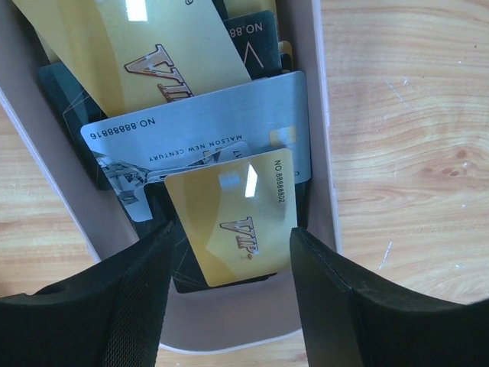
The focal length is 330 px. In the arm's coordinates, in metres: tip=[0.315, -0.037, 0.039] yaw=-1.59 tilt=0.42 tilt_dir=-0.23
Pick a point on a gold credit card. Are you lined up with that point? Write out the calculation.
Gold credit card: pixel (234, 196)
Where the gripper would land: (231, 219)
Offset right in the picture ≈ 0.001 m
Offset up in the picture ≈ 0.013 m
Picture right, in the arm's axes = (cos(yaw), sin(yaw)) = (cos(-1.59), sin(-1.59)) = (-0.019, -1.000)
Picture up, in the arm's axes = (-sin(yaw), cos(yaw)) = (1.000, -0.019)
Move = offset right * picture right + offset up * picture up = 0.001 * (-0.019, -1.000) + 0.013 * (1.000, -0.019) = (0.013, -0.001) m
New position = tip + move = (0.315, -0.037) + (0.013, -0.001) = (0.328, -0.038) m
Distance to move = sqrt(0.013^2 + (-0.001)^2) = 0.013 m
Lined up (within 0.02 m)? 0.013 < 0.02, so yes
